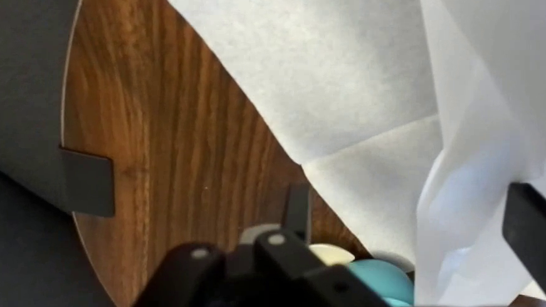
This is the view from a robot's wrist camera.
From the camera, how far is the napkin @ [350, 49], in centimeters? No need to be exact.
Roughly 20 centimetres
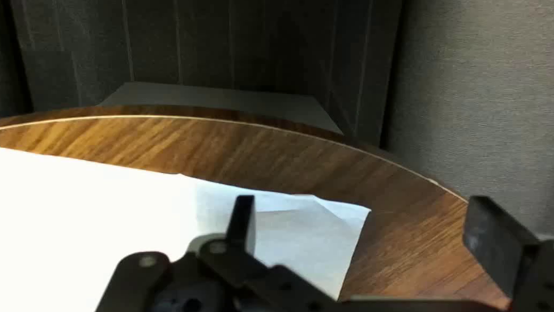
From the camera, how far is the napkin @ [84, 219], in centimeters? No need to be exact.
Roughly 23 centimetres
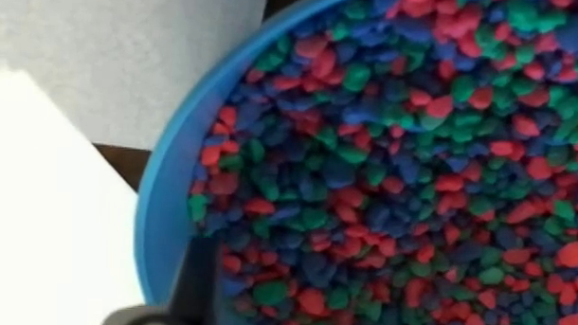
From the camera, how far is point [194, 72], in centimeters? No need to be exact.
Roughly 23 centimetres
